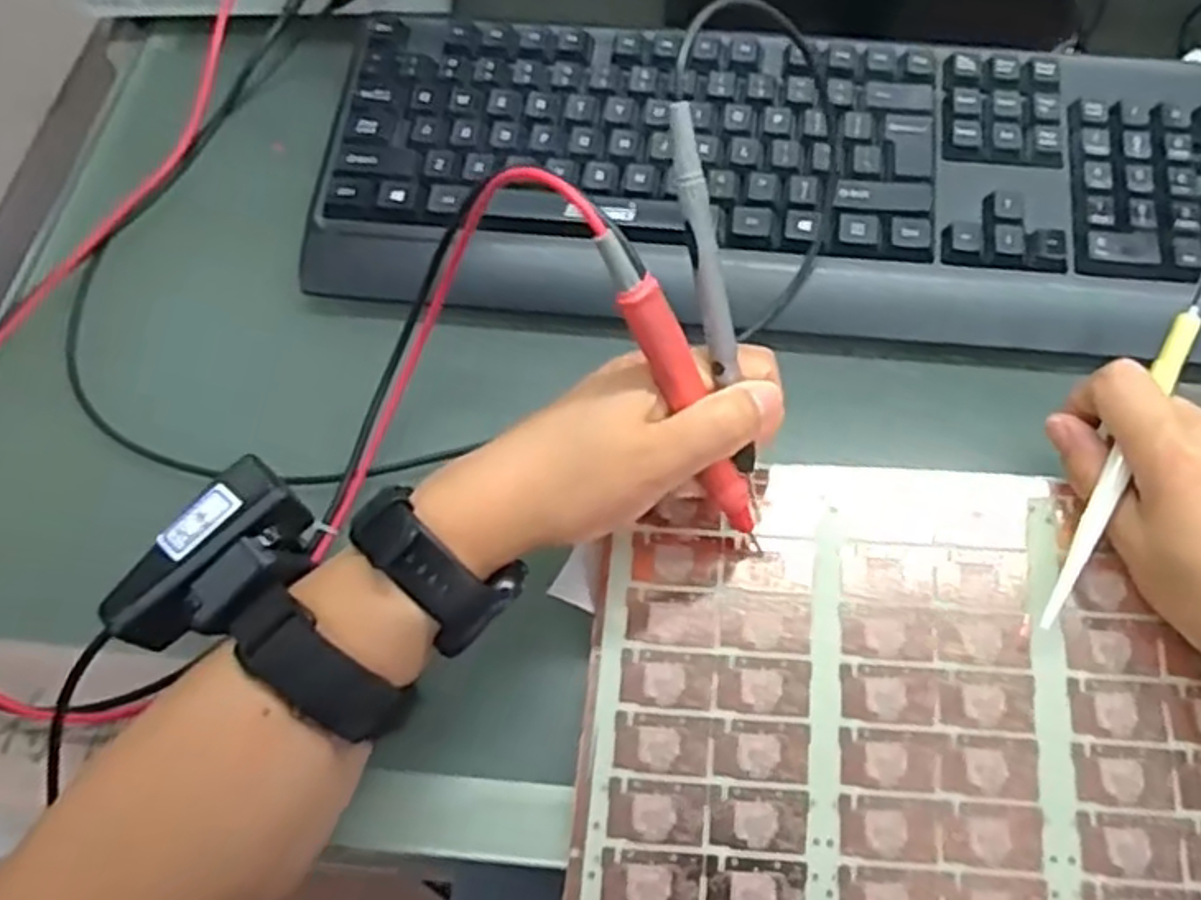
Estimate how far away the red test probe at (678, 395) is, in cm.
33.0
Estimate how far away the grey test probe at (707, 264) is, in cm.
32.2
